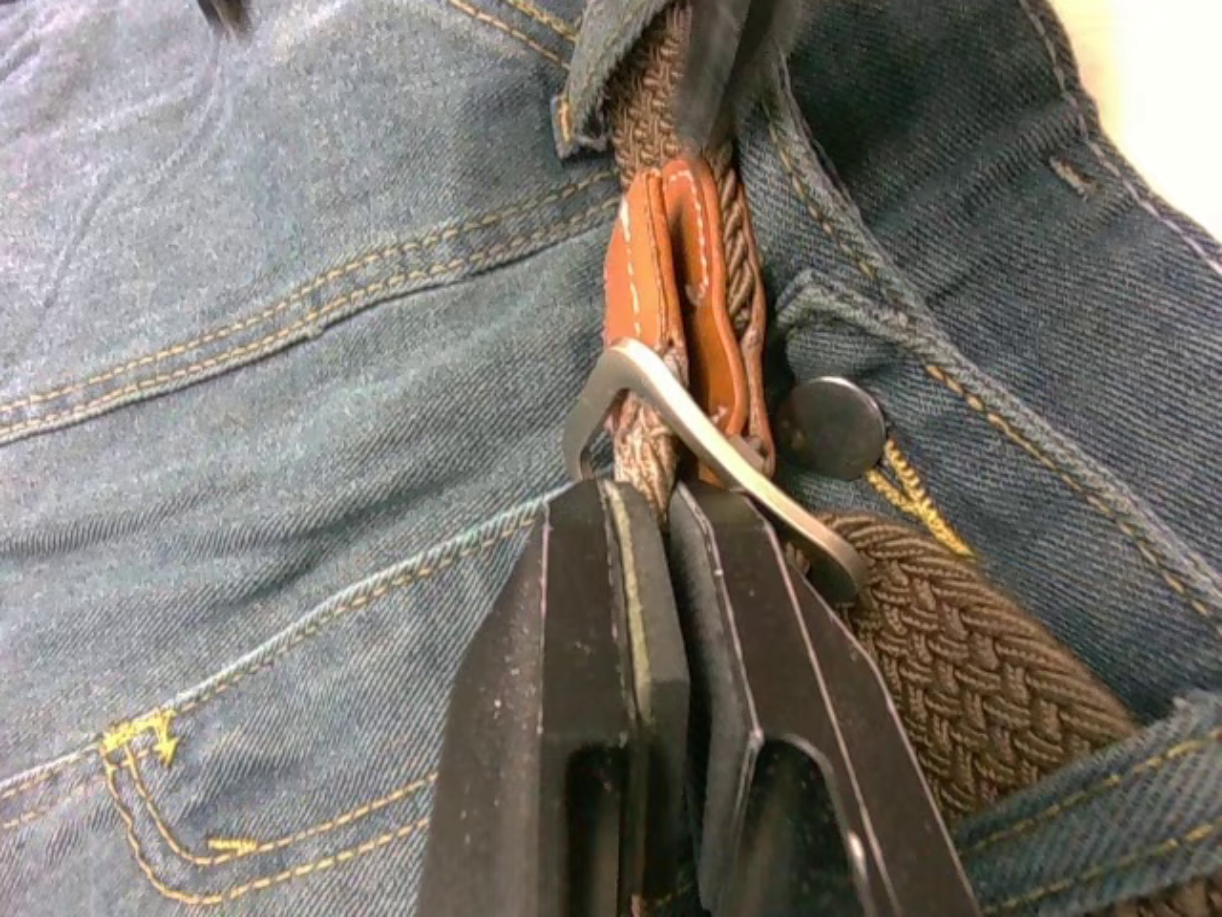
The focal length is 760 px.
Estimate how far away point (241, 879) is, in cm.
12.0
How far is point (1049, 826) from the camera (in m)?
0.07
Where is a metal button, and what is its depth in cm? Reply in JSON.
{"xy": [829, 425], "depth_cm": 10.1}
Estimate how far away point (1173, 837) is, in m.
0.07
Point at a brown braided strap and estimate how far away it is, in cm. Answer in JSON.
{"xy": [999, 705], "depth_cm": 8.0}
